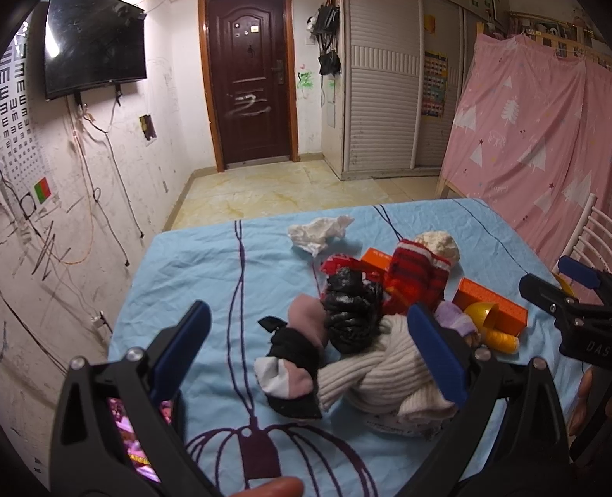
**What distance is the blue cloth-covered table at column 197, row 275 from the camera at? [mm]**
~251 mm

**The spot at column 219, row 155 or the crumpled black plastic bag at column 354, row 310: which one is nearer the camera?**
The crumpled black plastic bag at column 354, row 310

**depth of the crumpled white tissue at column 319, row 232 relative to the spot at column 276, row 342, how much more
[mm]**
~109 mm

**I wonder if the spot at column 151, row 143 is further away from the camera than the beige paper ball at column 441, row 244. Yes or no?**
Yes

**checking depth order, the spot at column 124, row 309 or the spot at column 152, row 169 nearer the camera?**
The spot at column 124, row 309

